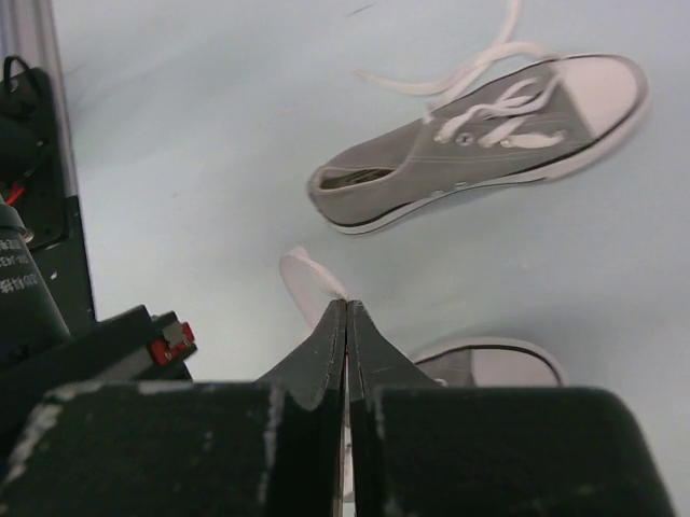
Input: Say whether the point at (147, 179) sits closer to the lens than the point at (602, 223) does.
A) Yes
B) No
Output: B
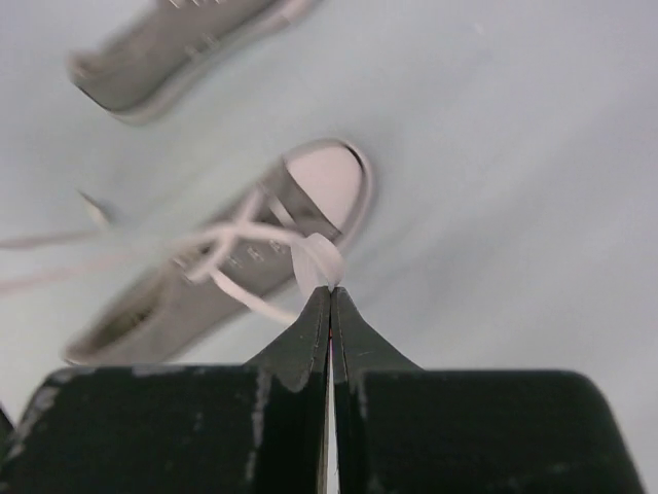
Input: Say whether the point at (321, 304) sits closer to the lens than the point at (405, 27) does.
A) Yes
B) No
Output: A
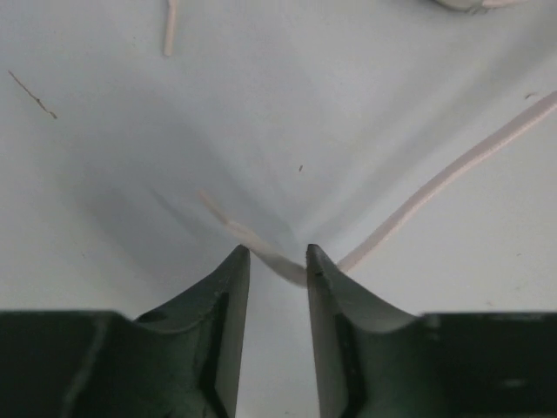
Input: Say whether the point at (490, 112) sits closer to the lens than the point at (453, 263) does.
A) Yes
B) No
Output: A
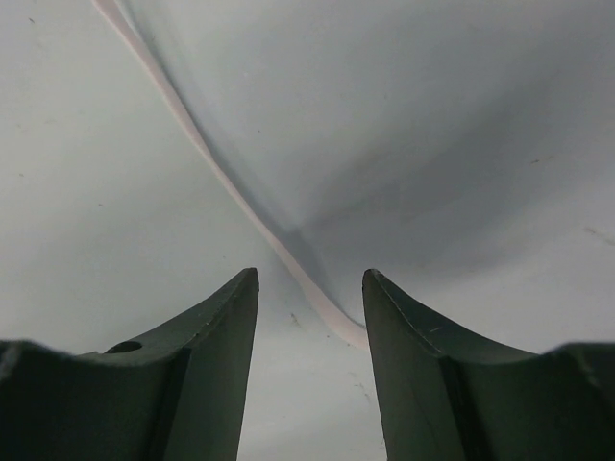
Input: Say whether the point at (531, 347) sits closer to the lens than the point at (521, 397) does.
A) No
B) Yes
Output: A
